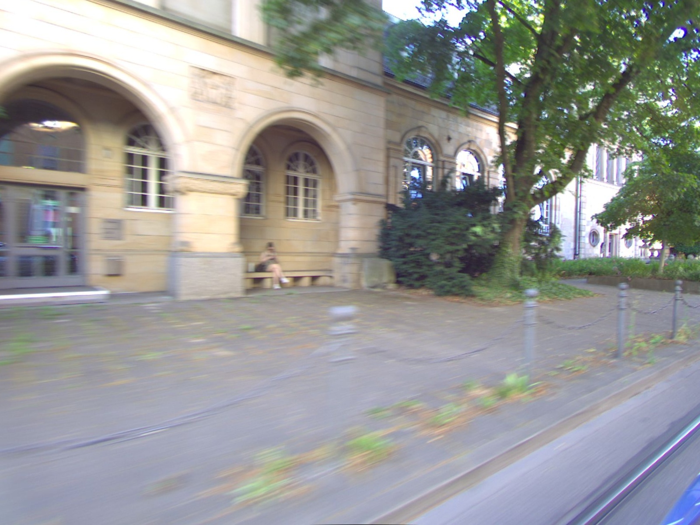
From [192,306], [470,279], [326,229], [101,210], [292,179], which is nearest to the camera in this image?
[192,306]

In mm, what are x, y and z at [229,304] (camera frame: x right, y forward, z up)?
(-2476, 9082, -827)

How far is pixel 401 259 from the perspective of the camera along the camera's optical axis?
12.0 m

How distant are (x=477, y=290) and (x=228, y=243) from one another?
635cm

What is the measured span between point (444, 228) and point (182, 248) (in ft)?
20.6

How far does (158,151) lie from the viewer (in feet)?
38.7

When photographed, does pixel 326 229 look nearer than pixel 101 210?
No

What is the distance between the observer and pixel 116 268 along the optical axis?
1087 cm

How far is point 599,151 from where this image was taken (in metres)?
30.5

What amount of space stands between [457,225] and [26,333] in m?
8.85

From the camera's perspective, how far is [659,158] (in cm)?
1560

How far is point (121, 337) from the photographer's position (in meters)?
6.20

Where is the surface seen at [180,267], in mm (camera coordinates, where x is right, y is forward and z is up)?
(-3784, 9824, -109)

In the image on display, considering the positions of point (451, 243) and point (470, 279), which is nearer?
point (451, 243)

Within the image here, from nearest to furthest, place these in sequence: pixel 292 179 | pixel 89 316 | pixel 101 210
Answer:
pixel 89 316, pixel 101 210, pixel 292 179

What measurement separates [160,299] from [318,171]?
285 inches

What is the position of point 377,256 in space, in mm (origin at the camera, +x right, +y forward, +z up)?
(860, 13398, 186)

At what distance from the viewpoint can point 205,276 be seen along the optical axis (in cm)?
1020

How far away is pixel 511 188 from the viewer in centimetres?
1194

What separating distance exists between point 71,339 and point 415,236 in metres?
7.89

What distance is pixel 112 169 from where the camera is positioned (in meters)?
10.9

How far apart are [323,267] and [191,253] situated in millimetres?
5483

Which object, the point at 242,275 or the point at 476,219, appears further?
the point at 242,275
